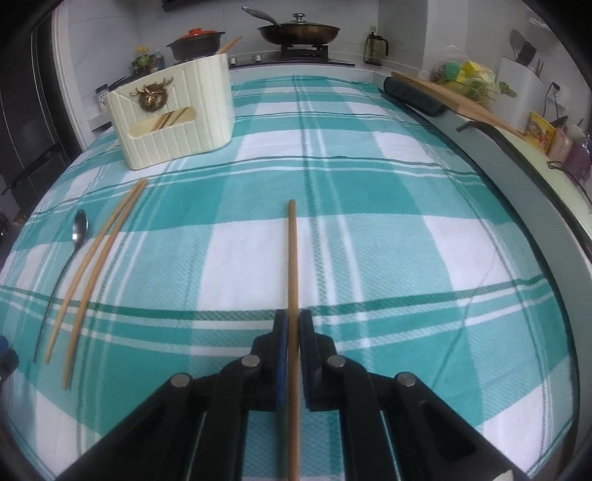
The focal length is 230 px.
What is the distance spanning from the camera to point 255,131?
0.285 metres

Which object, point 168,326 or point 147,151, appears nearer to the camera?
point 168,326

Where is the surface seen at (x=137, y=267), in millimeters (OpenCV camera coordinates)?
(-122, 9, 150)

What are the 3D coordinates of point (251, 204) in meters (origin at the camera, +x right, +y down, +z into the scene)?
(-0.034, -0.044, 0.188)

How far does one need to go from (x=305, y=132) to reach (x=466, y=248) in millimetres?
241

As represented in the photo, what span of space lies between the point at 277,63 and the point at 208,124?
56.8 centimetres

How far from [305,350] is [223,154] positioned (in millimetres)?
245

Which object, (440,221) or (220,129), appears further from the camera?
(220,129)

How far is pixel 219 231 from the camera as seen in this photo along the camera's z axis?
0.556 feet

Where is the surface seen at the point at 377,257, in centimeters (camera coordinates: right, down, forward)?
(6.0, 0.1, 15.1)

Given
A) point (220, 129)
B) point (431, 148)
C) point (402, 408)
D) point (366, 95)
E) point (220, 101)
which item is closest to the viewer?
point (402, 408)

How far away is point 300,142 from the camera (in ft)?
0.842

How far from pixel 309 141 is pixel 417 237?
17.8cm

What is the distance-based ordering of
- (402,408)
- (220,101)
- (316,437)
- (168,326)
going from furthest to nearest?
1. (220,101)
2. (168,326)
3. (316,437)
4. (402,408)

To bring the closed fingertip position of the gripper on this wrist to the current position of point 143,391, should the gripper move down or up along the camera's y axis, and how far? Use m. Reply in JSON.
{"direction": "down", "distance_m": 0.044}

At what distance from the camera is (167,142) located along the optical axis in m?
0.228

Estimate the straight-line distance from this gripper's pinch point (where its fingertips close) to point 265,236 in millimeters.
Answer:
66

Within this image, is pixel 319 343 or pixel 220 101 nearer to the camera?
pixel 319 343

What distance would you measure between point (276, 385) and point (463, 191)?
10.81 inches

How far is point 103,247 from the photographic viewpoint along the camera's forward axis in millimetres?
160

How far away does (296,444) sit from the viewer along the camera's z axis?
0.082 m

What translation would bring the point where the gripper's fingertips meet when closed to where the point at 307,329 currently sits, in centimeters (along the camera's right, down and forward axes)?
(0.6, -0.2, -2.7)

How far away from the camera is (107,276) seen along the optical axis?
143mm

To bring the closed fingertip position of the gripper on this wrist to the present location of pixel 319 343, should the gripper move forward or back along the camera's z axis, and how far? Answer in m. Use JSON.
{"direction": "back", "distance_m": 0.037}

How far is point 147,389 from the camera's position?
3.82 inches

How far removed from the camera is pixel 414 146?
262 millimetres

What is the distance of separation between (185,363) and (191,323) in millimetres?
26
